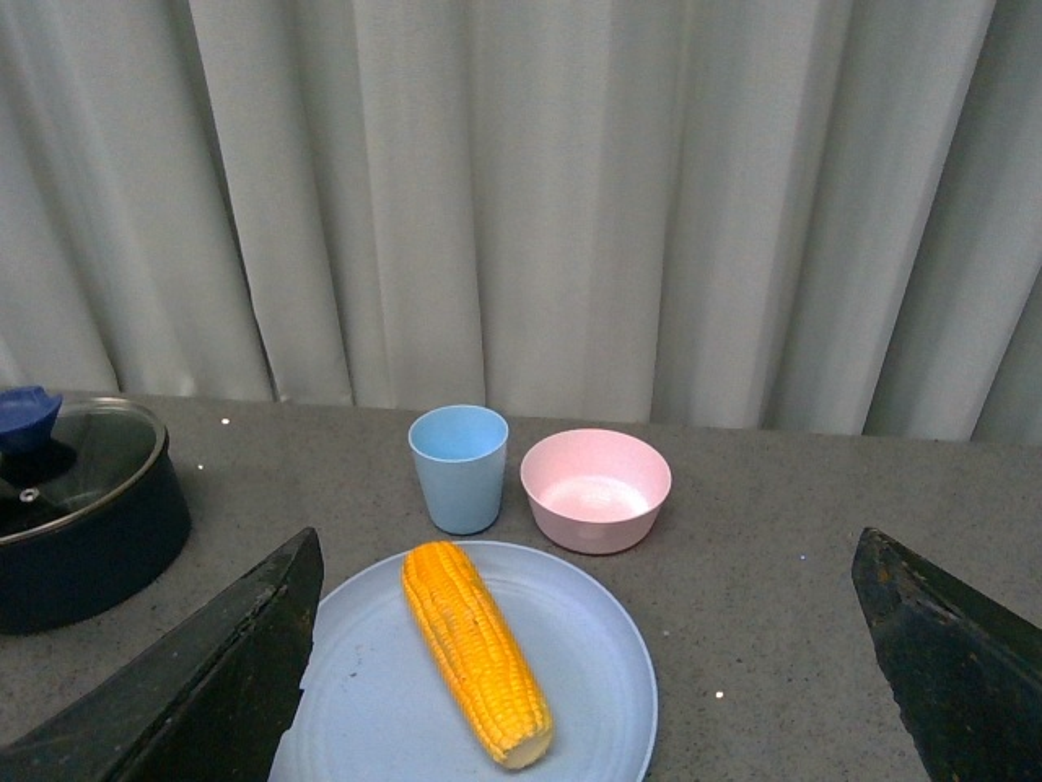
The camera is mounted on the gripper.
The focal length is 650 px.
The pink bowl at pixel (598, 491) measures 115 mm across.
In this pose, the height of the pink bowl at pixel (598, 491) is 42 mm.
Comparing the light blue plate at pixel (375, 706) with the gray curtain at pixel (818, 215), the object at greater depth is the gray curtain.
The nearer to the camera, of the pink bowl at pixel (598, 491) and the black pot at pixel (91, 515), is the black pot.
